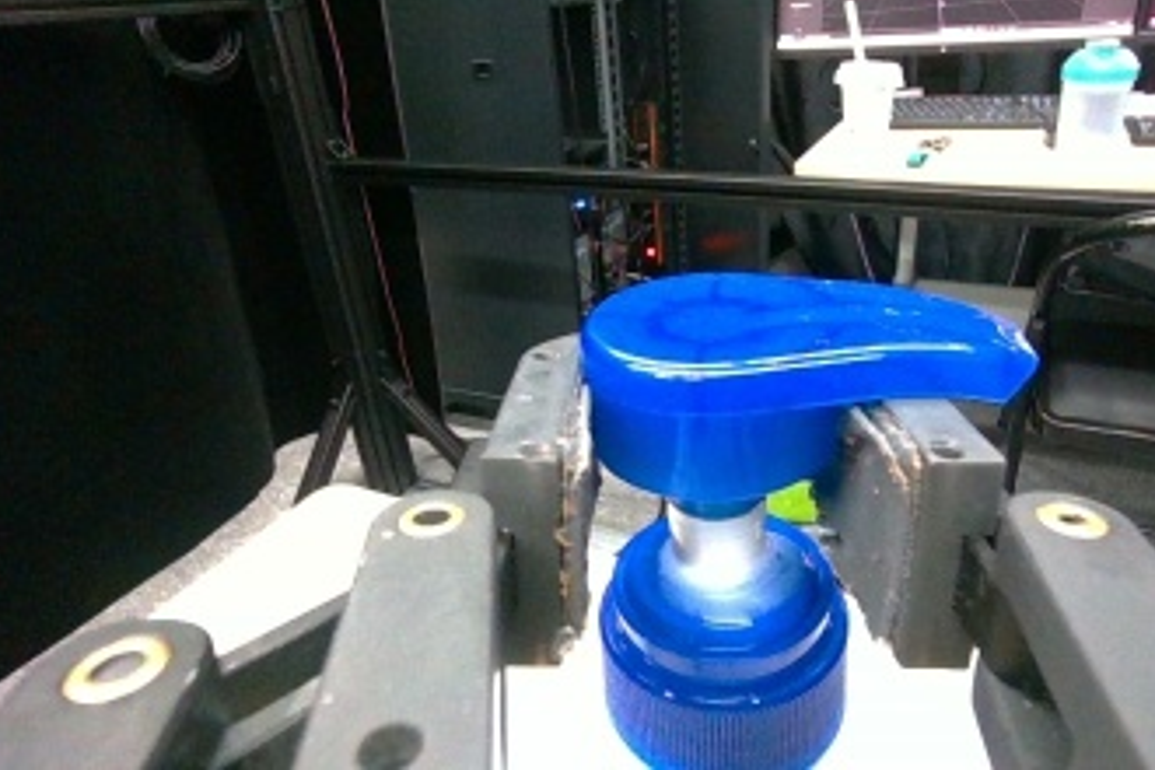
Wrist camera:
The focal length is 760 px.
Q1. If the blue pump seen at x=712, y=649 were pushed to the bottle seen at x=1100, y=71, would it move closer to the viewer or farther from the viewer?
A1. farther

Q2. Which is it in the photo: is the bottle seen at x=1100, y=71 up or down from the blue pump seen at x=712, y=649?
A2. up

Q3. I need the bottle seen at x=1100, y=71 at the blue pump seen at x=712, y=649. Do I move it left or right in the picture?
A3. left

